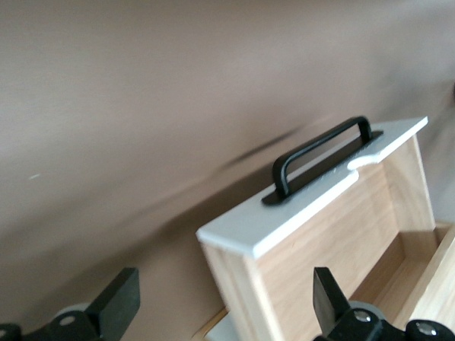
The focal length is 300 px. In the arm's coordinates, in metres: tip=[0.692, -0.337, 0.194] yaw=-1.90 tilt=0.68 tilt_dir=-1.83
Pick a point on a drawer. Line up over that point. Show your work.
Drawer: pixel (335, 227)
Spot straight below the gripper: (119, 213)
Offset right in the image ≈ 0.228 m
Offset up in the image ≈ -0.034 m
Image right, in the arm's axes = (cos(yaw), sin(yaw)) = (cos(-1.90), sin(-1.90)) = (-0.323, -0.946)
Image up, in the arm's axes = (-sin(yaw), cos(yaw)) = (0.946, -0.323)
Move = offset right × image right + offset up × image up = 0.228 × (-0.323, -0.946) + (-0.034) × (0.946, -0.323) = (-0.106, -0.205) m
Target = tip + move = (0.692, -0.337) + (-0.106, -0.205) = (0.586, -0.542) m
Length of the move = √((-0.106)² + (-0.205)²) = 0.231 m
Lined up before the move (within 0.02 m)? 0.231 ≥ 0.02, so no
